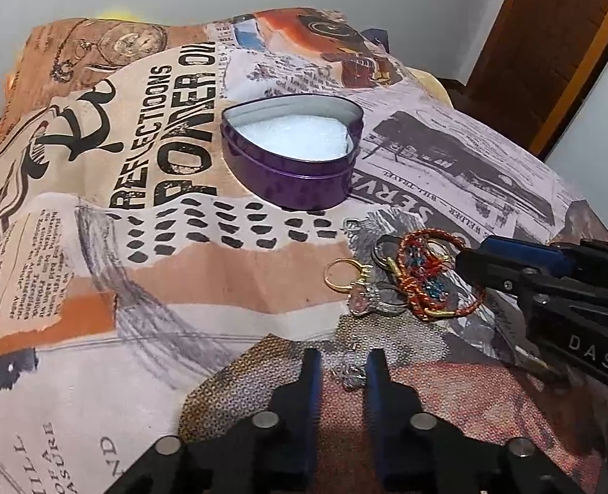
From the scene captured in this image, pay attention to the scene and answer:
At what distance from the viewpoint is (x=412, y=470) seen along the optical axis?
0.057 meters

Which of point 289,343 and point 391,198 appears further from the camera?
point 391,198

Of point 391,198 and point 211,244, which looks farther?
point 391,198

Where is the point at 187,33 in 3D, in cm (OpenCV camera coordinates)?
(-26.6, -46.4, 55.0)

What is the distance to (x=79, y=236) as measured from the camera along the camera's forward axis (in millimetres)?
131

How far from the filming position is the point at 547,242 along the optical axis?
18.0 centimetres

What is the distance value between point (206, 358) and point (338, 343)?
0.058m

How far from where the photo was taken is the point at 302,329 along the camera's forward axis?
13.5 cm

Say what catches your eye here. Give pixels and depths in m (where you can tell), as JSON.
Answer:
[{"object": "wooden door", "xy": [554, 20]}, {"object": "red braided bracelet", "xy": [421, 237]}, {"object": "printed cloth", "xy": [84, 308], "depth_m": 0.102}, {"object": "purple heart-shaped tin", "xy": [287, 184], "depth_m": 0.181}, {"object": "gold ring", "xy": [341, 271]}]

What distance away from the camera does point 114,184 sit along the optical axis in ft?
0.592

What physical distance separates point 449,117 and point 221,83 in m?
0.233

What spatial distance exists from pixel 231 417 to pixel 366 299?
85 mm

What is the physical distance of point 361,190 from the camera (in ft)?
0.669

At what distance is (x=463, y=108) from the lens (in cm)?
173.7

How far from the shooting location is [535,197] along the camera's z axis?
220 millimetres

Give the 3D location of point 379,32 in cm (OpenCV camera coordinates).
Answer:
(30.1, -98.9, 120.1)

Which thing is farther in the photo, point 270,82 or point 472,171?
point 270,82

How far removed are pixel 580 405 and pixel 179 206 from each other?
240 millimetres
